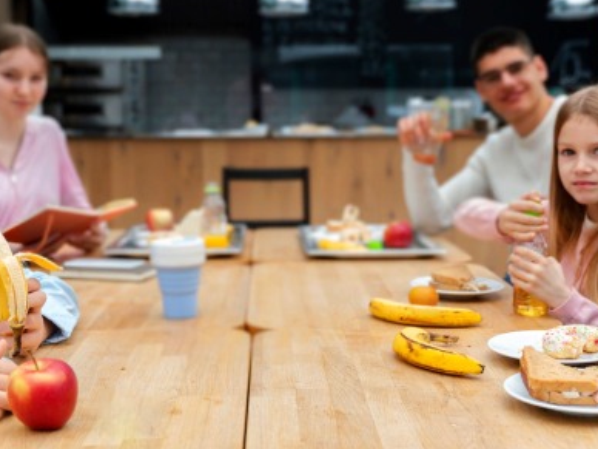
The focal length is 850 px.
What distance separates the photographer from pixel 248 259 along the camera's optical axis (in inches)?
96.2

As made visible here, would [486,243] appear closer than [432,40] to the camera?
Yes

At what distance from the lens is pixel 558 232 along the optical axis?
190 cm

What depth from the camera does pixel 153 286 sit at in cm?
206

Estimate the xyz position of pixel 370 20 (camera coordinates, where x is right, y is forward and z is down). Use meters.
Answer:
(0.80, 9.42, -2.28)

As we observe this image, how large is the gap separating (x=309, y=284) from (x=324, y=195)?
145 inches

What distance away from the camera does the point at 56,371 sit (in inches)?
43.2

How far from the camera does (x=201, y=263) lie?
1.70 m

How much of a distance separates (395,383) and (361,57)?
846cm

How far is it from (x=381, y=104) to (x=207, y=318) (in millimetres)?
8076

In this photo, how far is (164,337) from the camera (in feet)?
5.20

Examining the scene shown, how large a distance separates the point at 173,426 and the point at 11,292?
0.33m

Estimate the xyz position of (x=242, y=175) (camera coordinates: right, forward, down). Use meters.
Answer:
(-0.25, 3.71, -0.22)

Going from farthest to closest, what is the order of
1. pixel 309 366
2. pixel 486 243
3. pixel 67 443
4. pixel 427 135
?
pixel 486 243
pixel 427 135
pixel 309 366
pixel 67 443

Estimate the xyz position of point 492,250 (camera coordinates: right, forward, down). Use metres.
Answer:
(1.12, 5.00, 0.15)

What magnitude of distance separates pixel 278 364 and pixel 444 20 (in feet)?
28.3

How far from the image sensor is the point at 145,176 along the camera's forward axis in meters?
5.70

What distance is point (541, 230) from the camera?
1740mm

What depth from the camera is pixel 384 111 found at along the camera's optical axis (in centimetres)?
958

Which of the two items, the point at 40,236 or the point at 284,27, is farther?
the point at 284,27

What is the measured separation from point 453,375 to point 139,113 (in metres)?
9.17

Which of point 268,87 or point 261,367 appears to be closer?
point 261,367

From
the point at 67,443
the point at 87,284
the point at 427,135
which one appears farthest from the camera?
the point at 427,135
